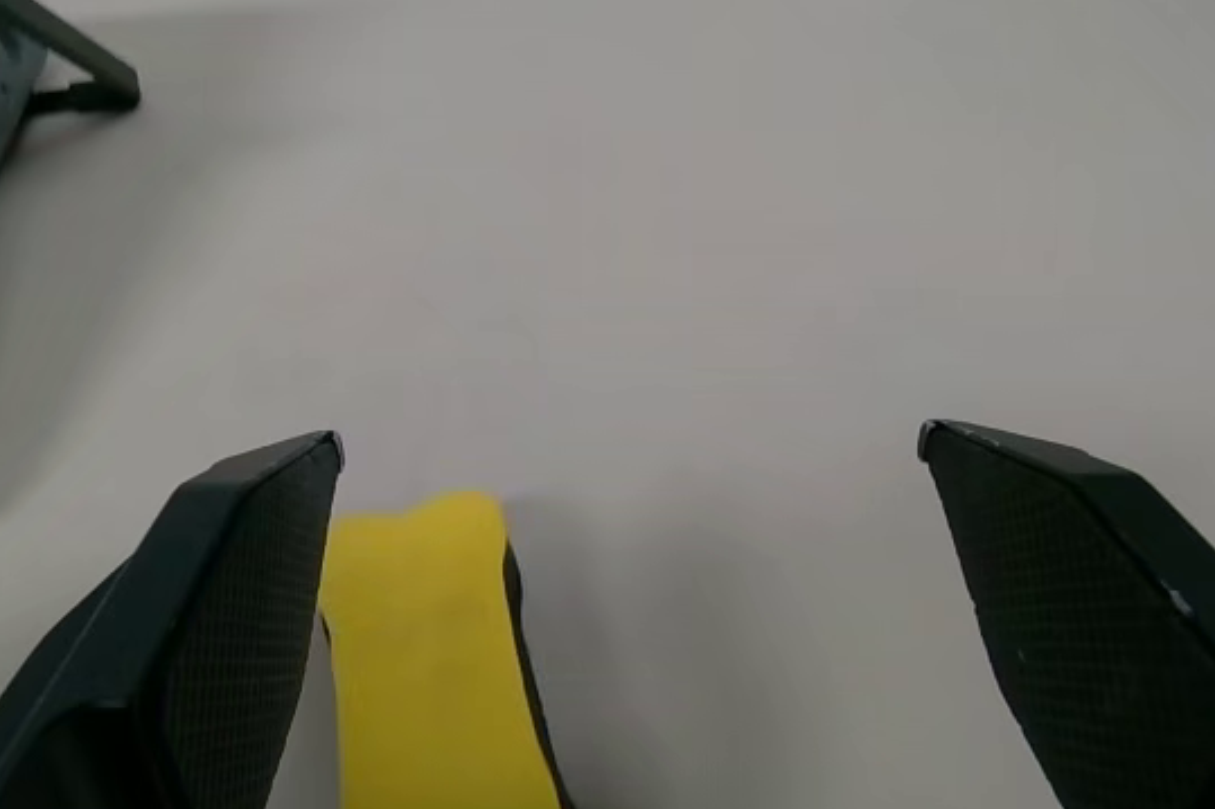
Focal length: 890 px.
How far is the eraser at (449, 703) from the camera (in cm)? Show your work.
True size ≈ 3.2 cm
Opposite edges: (337, 711), (537, 697)
Size in the image = √((537 − 337)² + (711 − 697)²) = 200 px
Distance = focal length × true size ÷ size in the image = 890 × 3.2 ÷ 200 = 14.2 cm
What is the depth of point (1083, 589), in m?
0.073
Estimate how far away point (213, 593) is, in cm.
6.6
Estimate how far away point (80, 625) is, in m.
0.063
